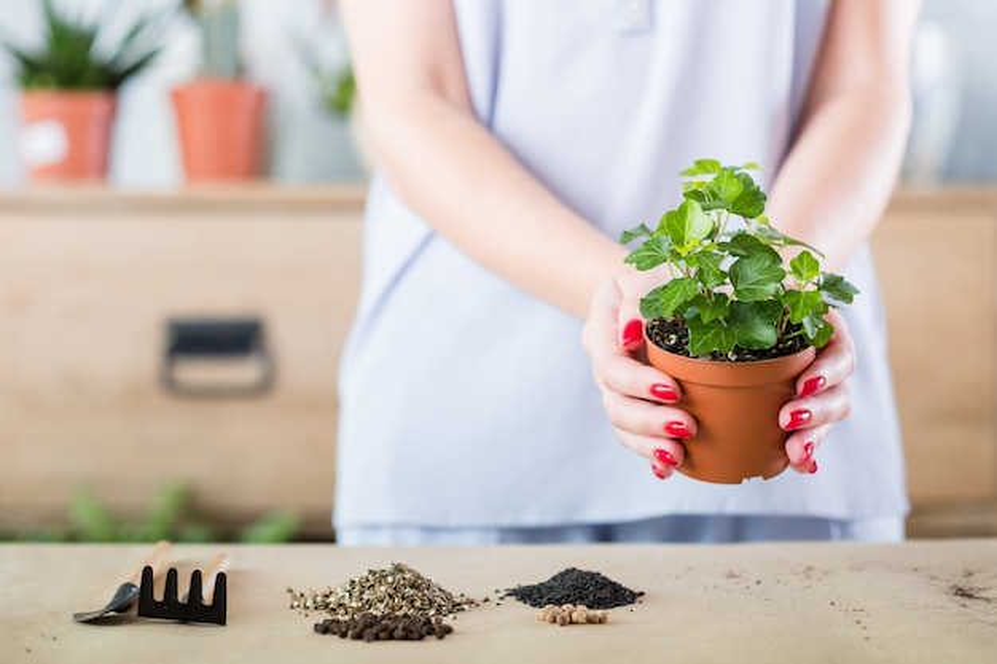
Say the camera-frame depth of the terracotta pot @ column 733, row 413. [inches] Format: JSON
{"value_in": 52.7}
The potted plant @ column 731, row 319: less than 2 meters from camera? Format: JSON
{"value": true}
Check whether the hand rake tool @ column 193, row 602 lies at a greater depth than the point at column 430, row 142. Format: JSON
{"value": false}
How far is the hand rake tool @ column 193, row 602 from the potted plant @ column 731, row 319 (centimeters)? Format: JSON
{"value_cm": 39.1}
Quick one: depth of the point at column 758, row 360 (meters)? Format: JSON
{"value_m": 1.323}
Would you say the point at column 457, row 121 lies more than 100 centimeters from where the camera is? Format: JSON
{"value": true}
